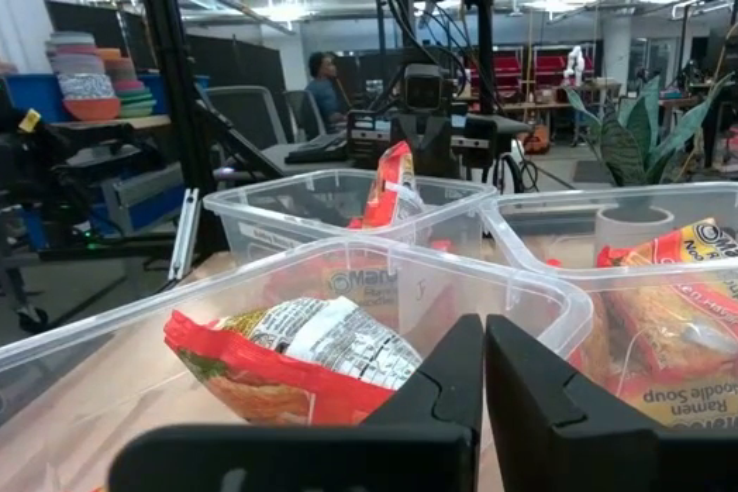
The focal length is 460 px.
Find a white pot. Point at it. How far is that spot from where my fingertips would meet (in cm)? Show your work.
Where the fingertips would meet: pixel (481, 335), depth ≈ 10.9 cm
White pot: pixel (628, 224), depth ≈ 43.2 cm
Ahead = object depth − fingertip depth = 43.2 − 10.9 = 32.3 cm
Right of the fingertips ≈ 17.1 cm
Down from the fingertips ≈ -5.0 cm
Straight-line distance = √(ahead² + right² + down²) = √(32.3² + 17.1² + (-5.0)²) = 36.9 cm
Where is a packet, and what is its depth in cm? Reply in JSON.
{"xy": [713, 319], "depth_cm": 26.8}
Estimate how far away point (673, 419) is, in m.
0.293
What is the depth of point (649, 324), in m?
0.259
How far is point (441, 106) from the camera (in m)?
0.555
